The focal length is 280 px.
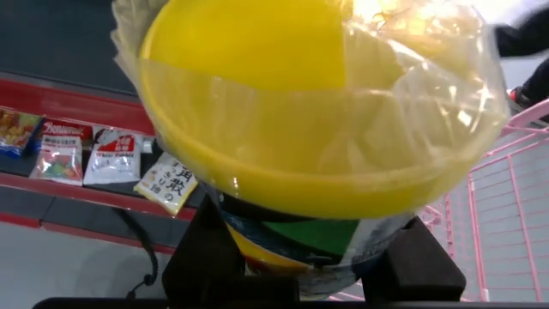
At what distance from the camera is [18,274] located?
3.308 ft

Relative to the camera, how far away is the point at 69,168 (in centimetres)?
69.4

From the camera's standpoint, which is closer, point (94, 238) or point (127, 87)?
point (127, 87)

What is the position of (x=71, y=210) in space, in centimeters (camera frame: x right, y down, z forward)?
(-73.9, 20.1, 104.5)

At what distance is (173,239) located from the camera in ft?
3.40

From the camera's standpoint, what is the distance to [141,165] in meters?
0.71

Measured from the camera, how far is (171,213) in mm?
679

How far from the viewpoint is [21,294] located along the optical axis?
98.7 cm

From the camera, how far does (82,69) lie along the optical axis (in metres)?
0.33

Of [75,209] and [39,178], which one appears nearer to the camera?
[39,178]

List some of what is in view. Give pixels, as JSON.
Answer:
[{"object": "green chip can", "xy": [317, 129]}]

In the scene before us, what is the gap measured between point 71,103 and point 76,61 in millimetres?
53

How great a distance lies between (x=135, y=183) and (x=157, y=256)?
0.47 meters

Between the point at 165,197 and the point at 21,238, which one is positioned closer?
the point at 165,197

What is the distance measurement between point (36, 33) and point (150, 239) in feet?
2.73

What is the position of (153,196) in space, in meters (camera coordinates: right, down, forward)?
(-0.280, 0.094, 0.666)

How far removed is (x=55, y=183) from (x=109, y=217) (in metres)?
0.39

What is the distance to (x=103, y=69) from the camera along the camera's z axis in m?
0.33
